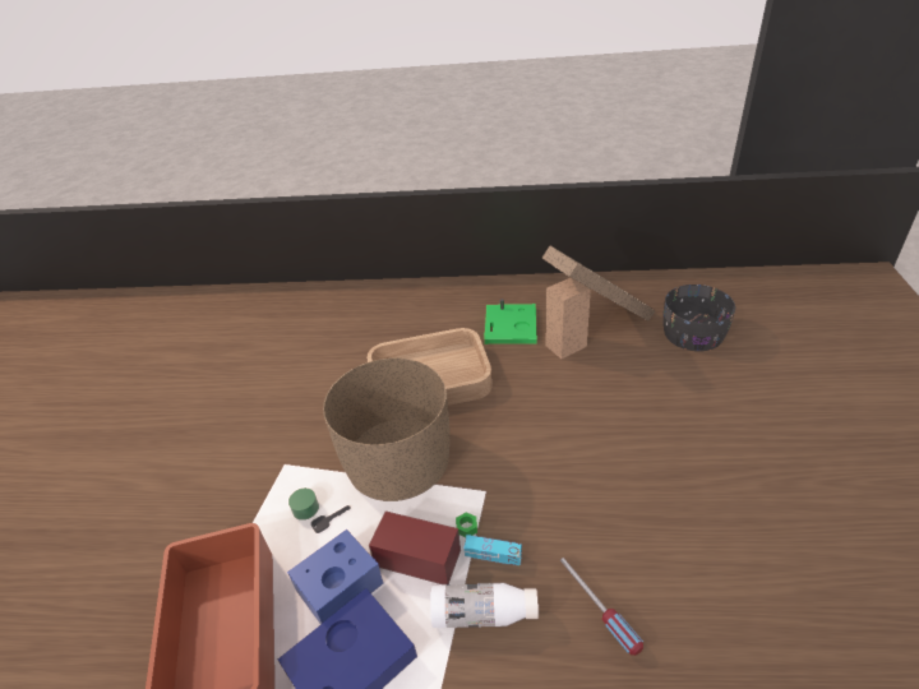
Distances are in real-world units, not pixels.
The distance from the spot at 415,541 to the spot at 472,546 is 7.0 cm.
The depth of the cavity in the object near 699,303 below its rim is 5.2 cm.
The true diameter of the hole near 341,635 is 3.4 cm.
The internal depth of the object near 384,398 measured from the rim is 11.4 cm.
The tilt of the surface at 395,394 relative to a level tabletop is 87 degrees.
